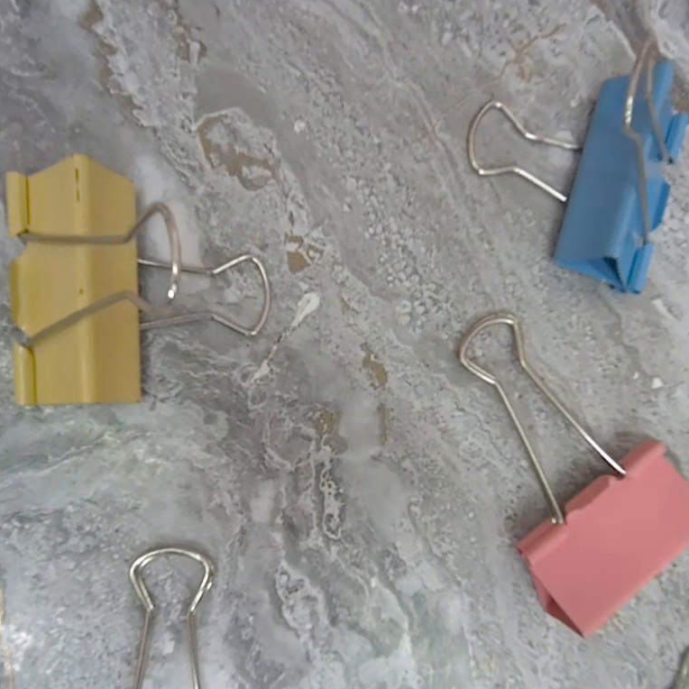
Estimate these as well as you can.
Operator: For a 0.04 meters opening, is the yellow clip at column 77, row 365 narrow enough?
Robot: Yes
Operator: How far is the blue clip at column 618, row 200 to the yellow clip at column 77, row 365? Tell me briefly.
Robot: Close to 0.137 meters.
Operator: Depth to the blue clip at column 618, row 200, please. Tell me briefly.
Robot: 0.157 meters or so.
